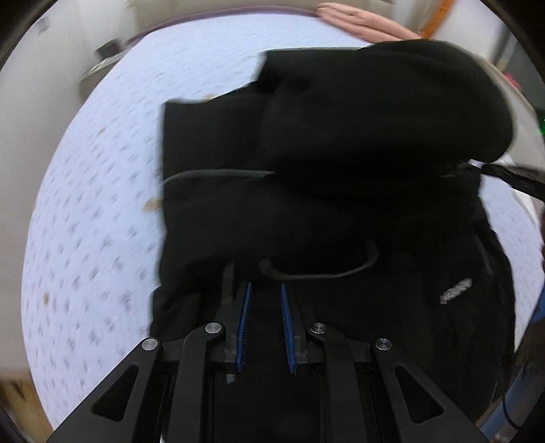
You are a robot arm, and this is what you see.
Input: Find how much deeper the spot at pixel 118,277 is than the spot at pixel 370,373 in this image. Answer in centimetres. Tell me briefly.
Output: 13.6 cm farther.
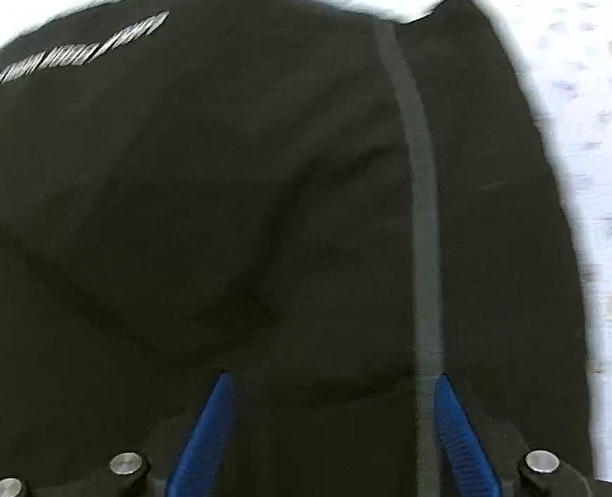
Input: Find how much deeper the spot at pixel 263,310 is than the spot at pixel 563,496 in this image. Answer in centimetres. Tell me briefly.
Output: 10.2 cm farther.
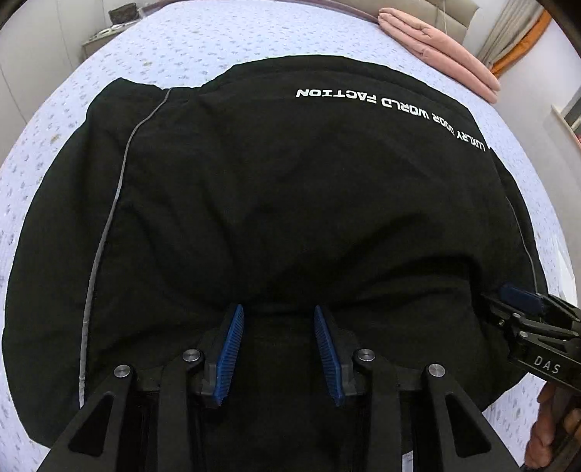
Input: Find how much deeper the spot at pixel 193,52 is than the spot at pixel 164,78 in this image. Answer in centimetres. Tell me briefly.
Output: 5.4 cm farther.
